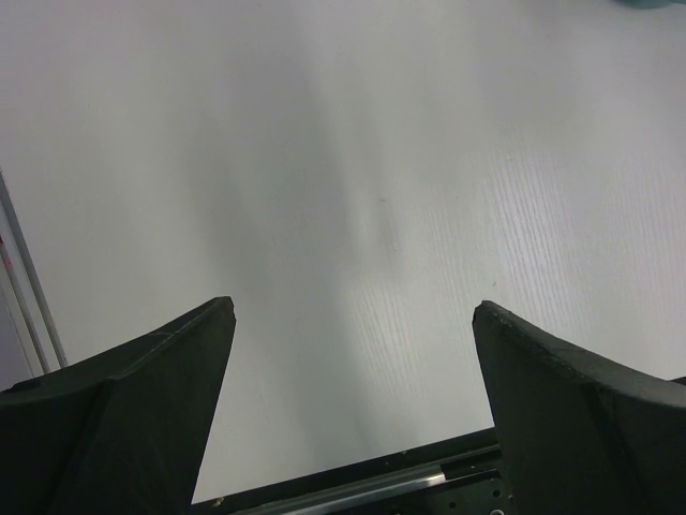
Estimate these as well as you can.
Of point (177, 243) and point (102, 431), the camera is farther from point (177, 243).
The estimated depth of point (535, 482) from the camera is 3.9 inches.
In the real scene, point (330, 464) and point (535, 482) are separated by 12.1 inches, point to point.
